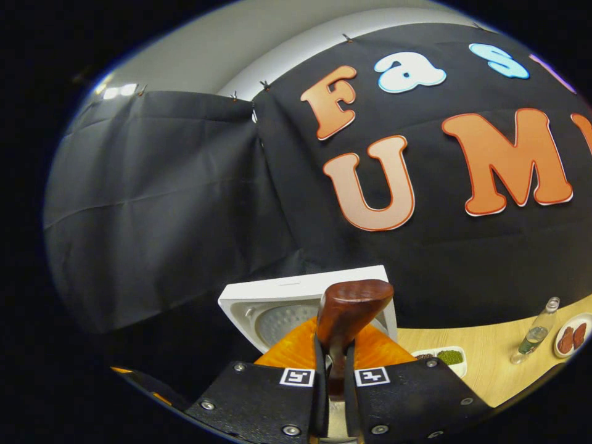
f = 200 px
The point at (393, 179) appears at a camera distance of 49.6 cm.
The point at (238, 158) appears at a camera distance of 80.4 cm.
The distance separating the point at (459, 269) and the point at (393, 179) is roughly 36.4 cm.
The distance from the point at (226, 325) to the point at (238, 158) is 83.1 cm.
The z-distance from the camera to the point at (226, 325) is 74.0 cm.
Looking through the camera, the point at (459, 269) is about 40.5 cm away.
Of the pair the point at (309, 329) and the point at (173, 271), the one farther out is the point at (173, 271).
